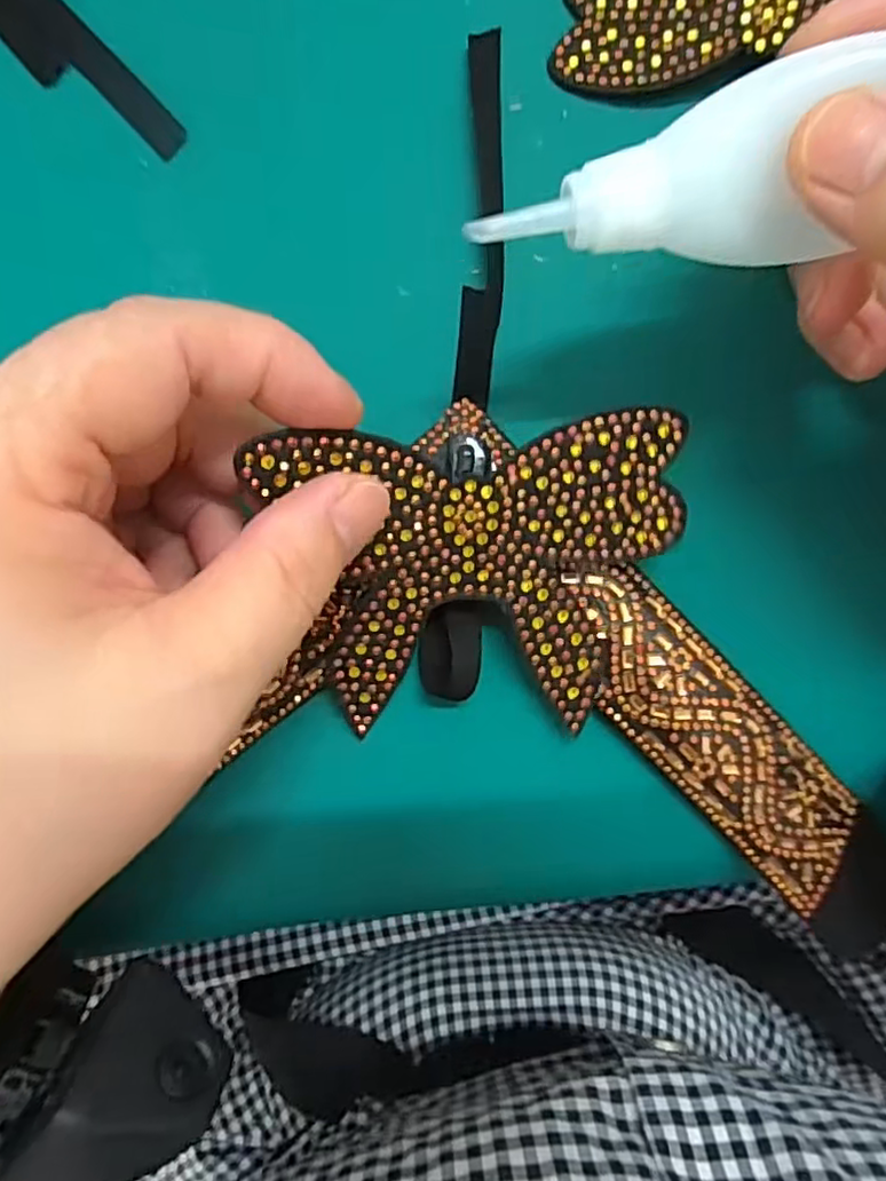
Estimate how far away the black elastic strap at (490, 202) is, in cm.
17.8
